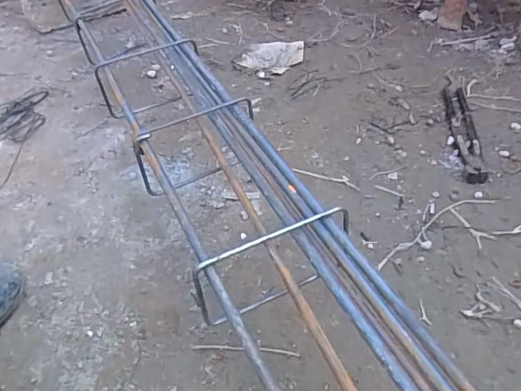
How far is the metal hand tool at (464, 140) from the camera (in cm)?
81.4
